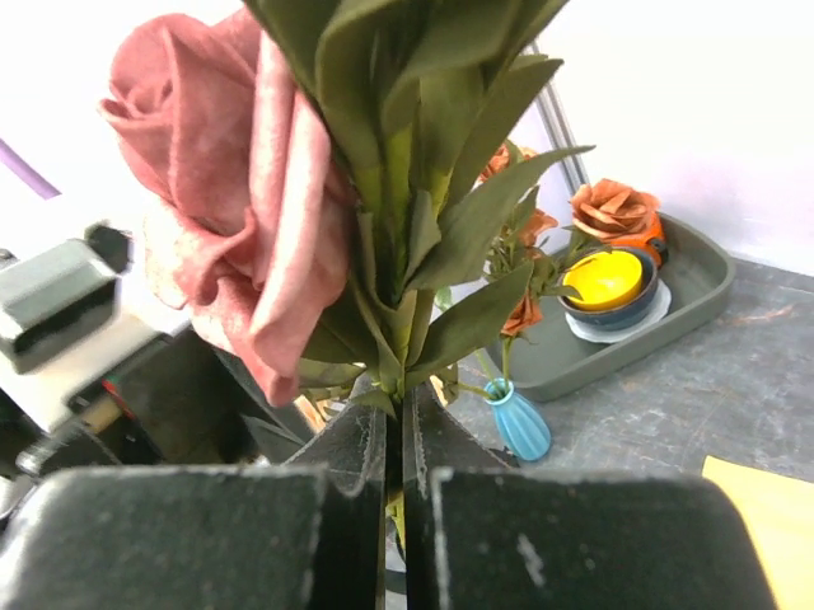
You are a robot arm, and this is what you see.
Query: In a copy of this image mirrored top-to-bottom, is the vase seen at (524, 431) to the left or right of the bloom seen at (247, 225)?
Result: Right.
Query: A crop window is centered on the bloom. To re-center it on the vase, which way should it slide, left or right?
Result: Right.
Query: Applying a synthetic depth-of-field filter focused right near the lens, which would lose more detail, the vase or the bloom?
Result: The vase.
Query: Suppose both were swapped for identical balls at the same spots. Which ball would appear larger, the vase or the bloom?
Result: The bloom.
